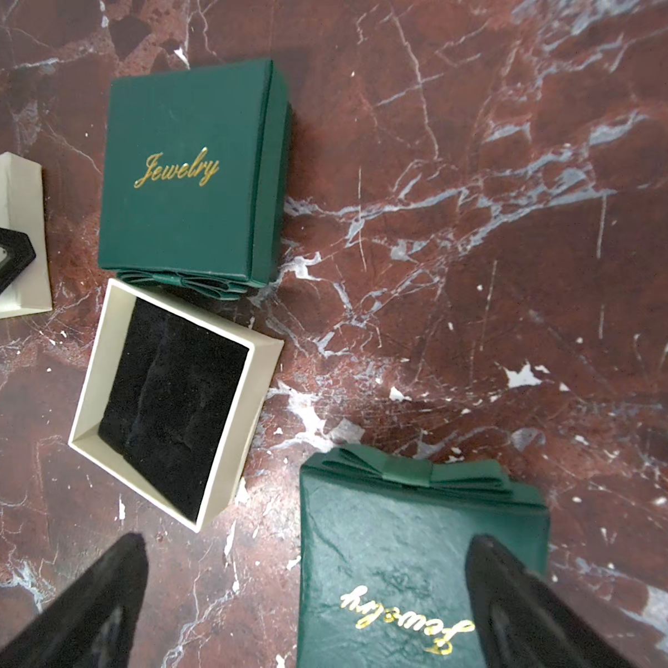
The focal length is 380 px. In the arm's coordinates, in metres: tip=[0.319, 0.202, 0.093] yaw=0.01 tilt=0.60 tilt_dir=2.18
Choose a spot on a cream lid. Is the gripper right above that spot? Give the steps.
Cream lid: pixel (9, 185)
Where the gripper would land: (349, 484)
Gap right in the picture ≈ -0.212 m
Gap up in the picture ≈ 0.134 m
Picture right, in the arm's axes = (cos(yaw), sin(yaw)) = (cos(0.01), sin(0.01)) = (1.000, 0.010)
Picture up, in the arm's axes = (-sin(yaw), cos(yaw)) = (-0.010, 1.000)
Move = gap right × picture right + gap up × picture up = -0.212 × (1.000, 0.010) + 0.134 × (-0.010, 1.000) = (-0.213, 0.132) m
Target = tip + move = (0.319, 0.202) + (-0.213, 0.132) = (0.106, 0.334) m
Distance to move = √((-0.213)² + 0.132²) = 0.251 m
Lined up (within 0.02 m)? 0.251 ≥ 0.02, so no
